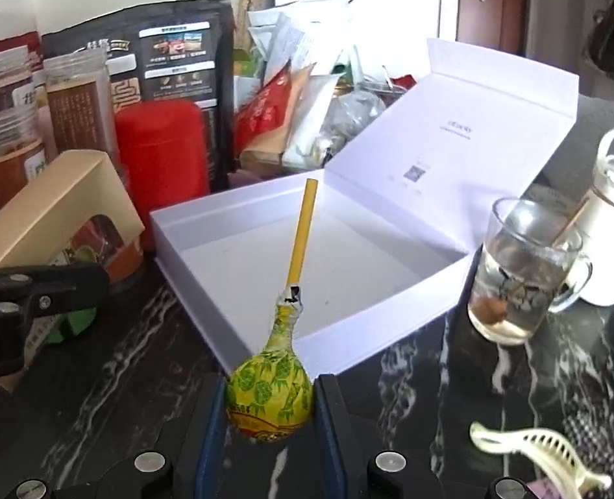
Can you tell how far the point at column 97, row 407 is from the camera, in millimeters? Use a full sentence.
The scene depth at the point at column 97, row 407 is 247 millimetres.
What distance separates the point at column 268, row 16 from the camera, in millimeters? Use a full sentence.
The camera sees the point at column 268, row 16 at a depth of 652 millimetres.
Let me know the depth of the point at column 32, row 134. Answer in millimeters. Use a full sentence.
The scene depth at the point at column 32, row 134 is 236 millimetres.
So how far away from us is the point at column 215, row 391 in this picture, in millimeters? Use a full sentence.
The estimated depth of the point at column 215, row 391 from the camera is 102 millimetres.
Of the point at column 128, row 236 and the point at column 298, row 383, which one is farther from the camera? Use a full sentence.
In this photo, of the point at column 298, row 383 and the point at column 128, row 236, the more distant one is the point at column 128, row 236.
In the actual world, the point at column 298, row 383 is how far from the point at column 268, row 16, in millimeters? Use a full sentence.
The distance of the point at column 298, row 383 from the point at column 268, row 16 is about 724 millimetres.
